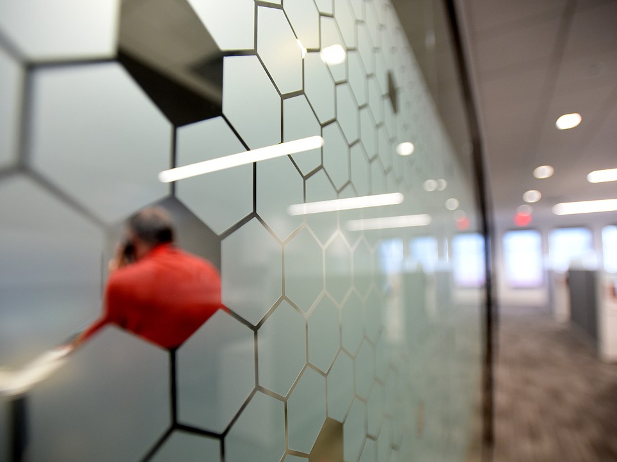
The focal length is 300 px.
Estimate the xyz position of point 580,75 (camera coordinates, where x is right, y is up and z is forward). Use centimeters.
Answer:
(138, 79, 156)

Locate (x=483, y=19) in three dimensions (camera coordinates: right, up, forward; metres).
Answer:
(0.75, 0.90, 1.30)

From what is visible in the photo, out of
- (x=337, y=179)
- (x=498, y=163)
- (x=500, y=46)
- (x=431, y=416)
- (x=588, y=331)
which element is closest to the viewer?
(x=337, y=179)

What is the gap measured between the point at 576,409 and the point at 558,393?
9.0 inches

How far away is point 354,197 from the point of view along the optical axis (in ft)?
1.21

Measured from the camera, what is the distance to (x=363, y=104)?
1.39 feet

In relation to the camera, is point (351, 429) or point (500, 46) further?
point (500, 46)

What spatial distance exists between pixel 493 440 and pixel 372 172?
1.83m

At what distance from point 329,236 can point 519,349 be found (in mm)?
3786

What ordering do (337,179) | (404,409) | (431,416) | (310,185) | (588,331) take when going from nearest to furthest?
(310,185), (337,179), (404,409), (431,416), (588,331)

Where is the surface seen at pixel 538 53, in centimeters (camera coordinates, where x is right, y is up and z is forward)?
(112, 86, 149)

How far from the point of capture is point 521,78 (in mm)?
1680

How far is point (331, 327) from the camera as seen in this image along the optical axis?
304 millimetres

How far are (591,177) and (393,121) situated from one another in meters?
1.66

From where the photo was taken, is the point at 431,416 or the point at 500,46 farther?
the point at 500,46

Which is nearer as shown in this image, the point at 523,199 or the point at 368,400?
the point at 368,400

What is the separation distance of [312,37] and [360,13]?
200mm

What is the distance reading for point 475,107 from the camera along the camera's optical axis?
184 centimetres

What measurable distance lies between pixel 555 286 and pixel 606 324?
7.93 feet

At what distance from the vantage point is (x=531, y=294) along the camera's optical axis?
6.96m

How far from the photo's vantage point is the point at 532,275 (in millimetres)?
7104

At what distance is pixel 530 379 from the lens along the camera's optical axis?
7.77ft

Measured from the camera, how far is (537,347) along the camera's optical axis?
3224mm
